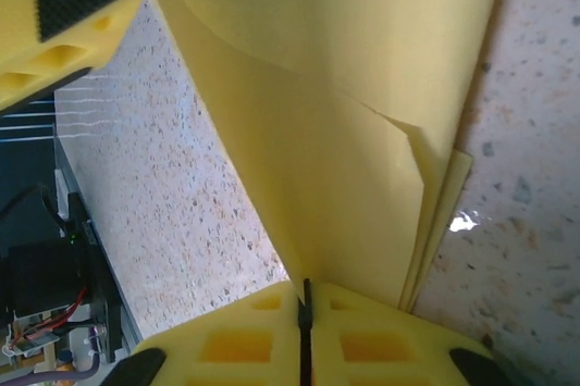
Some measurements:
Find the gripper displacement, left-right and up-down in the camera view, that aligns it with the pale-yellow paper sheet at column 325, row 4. Right: 0 cm, up: 6 cm.
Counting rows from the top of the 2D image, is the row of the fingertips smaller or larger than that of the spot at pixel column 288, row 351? Smaller.
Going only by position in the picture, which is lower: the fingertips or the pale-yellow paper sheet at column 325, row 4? The fingertips.
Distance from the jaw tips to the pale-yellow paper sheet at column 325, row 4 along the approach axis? 2 cm.
